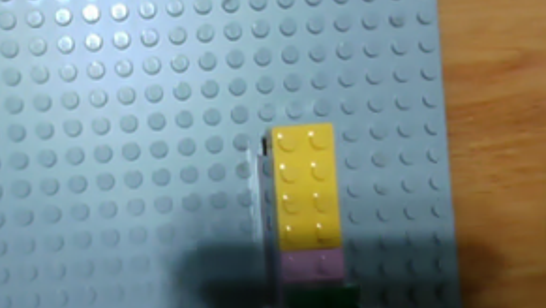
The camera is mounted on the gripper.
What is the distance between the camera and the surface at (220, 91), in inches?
Approx. 9.3 in.
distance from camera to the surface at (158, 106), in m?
Approx. 0.234 m.
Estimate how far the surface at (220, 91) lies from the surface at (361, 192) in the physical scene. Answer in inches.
Approx. 1.9 in.
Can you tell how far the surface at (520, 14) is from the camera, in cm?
Approx. 25.6 cm.
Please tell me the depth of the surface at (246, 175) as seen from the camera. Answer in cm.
Approx. 23.8 cm.
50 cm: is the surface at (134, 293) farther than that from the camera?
No.
